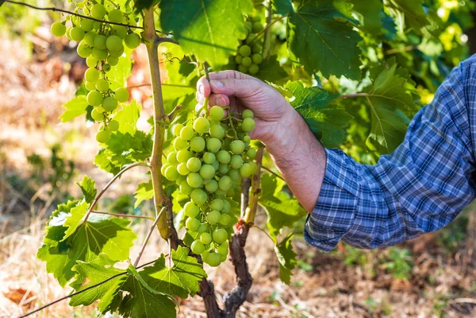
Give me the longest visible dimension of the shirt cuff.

134 millimeters

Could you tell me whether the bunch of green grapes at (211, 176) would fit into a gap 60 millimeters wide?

no

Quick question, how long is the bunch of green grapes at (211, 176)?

172 millimeters

